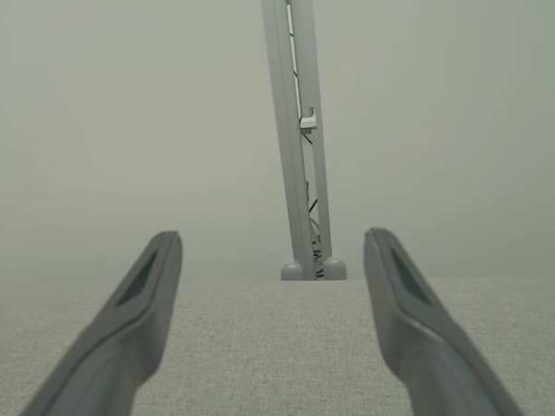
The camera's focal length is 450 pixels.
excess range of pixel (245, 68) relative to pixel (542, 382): 351 mm
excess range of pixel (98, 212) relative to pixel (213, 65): 120 mm
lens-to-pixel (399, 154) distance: 695 mm
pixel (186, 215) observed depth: 773 mm
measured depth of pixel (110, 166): 752 mm
